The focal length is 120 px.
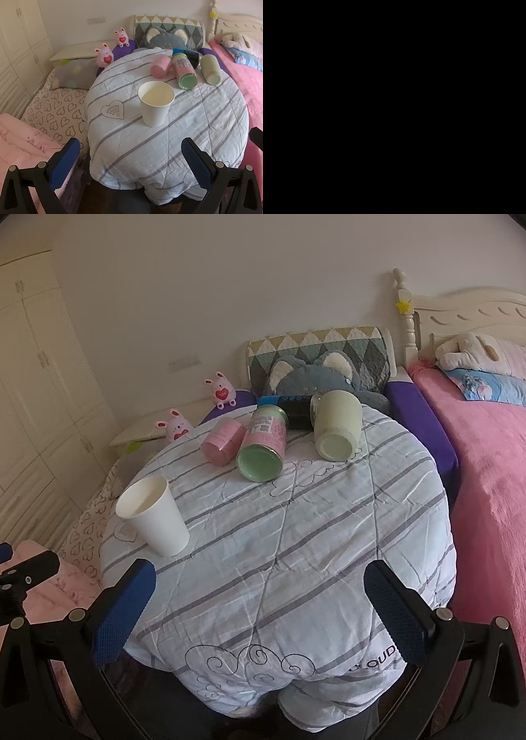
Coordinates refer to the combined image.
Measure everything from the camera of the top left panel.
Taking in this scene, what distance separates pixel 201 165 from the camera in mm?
71

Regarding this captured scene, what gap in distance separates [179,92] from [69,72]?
107.0 cm

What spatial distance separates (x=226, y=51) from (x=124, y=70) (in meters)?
1.133

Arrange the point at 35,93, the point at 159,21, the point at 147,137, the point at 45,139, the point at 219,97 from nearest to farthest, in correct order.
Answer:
the point at 147,137, the point at 219,97, the point at 45,139, the point at 159,21, the point at 35,93

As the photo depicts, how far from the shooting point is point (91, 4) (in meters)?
0.994

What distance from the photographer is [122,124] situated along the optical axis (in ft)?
0.968

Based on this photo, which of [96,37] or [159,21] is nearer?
[159,21]

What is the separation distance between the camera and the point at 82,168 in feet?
1.998

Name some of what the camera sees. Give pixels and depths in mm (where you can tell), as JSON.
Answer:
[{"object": "white paper cup", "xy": [156, 103]}, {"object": "pale green jar", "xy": [211, 69], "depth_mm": 336}, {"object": "pink cup", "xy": [160, 69], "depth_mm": 371}]

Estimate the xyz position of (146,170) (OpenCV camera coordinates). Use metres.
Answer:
(0.031, 0.128, 0.226)

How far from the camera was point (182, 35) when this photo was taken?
862mm

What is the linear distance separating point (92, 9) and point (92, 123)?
4.726 ft

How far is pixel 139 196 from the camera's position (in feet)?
1.107

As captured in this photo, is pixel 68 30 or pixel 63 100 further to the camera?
pixel 68 30

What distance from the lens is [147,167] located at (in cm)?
22.9

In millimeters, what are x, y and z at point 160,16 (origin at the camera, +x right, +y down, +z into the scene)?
(295, -921, 977)

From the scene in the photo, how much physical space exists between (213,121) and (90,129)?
330mm

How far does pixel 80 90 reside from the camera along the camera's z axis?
1050 mm
